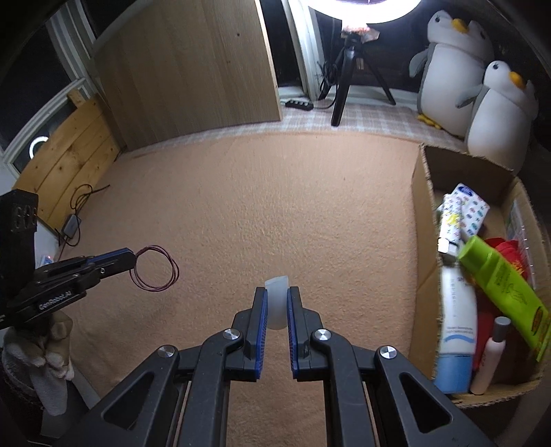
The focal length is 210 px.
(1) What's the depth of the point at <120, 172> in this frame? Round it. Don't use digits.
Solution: Forty-nine centimetres.
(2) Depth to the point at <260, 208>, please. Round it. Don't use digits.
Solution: Twenty-seven centimetres.
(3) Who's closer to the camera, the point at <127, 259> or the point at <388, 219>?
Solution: The point at <127, 259>.
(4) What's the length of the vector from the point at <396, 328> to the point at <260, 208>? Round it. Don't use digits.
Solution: Twenty-one centimetres.
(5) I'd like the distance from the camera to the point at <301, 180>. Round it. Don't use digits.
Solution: Twenty-eight centimetres.
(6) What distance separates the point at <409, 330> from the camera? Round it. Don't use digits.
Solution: Sixteen centimetres.
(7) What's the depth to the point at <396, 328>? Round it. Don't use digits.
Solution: Sixteen centimetres.
